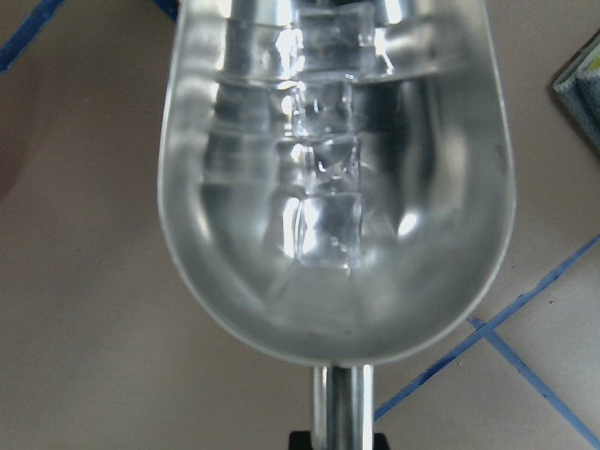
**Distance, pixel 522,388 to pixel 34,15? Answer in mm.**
481

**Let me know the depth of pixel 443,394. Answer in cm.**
39.7

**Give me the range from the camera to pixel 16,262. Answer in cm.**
30.5

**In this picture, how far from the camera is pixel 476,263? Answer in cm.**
13.1

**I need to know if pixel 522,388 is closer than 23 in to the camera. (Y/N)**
Y.

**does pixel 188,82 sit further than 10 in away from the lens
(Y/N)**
N.

